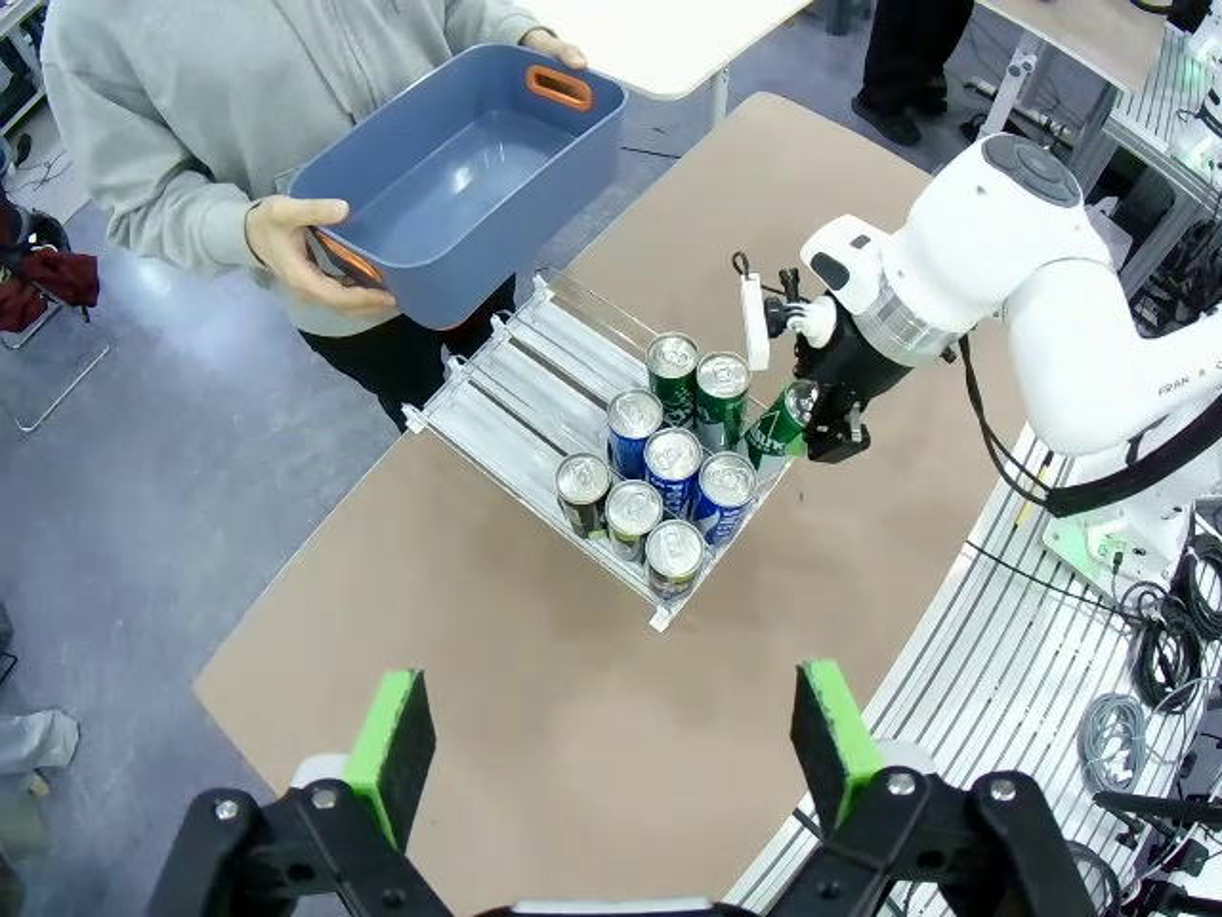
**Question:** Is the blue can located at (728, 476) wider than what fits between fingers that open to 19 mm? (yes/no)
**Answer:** yes

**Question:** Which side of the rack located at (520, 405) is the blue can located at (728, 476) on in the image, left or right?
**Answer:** right

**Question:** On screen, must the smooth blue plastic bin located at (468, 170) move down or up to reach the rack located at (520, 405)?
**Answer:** down

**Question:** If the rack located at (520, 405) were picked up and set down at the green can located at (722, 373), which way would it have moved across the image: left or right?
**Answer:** right

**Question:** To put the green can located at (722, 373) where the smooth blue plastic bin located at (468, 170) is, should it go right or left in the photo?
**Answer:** left

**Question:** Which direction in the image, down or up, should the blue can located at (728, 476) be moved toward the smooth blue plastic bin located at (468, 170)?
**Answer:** up

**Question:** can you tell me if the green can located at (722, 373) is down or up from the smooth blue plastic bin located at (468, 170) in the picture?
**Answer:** down

